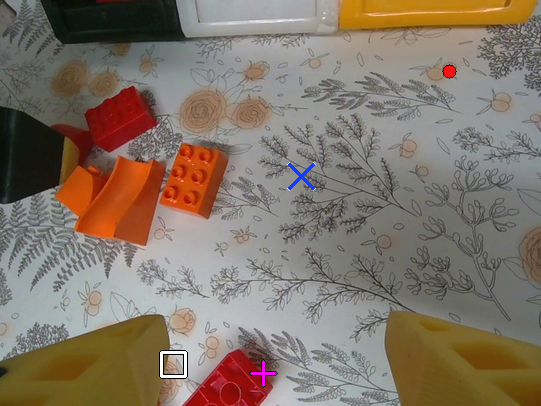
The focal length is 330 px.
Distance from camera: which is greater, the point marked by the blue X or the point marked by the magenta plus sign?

point marked by the blue X

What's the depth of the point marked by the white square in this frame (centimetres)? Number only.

21.9

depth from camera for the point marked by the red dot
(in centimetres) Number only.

23.7

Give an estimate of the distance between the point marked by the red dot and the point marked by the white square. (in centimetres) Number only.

28.2

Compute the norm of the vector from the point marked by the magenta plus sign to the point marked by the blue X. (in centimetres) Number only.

13.3

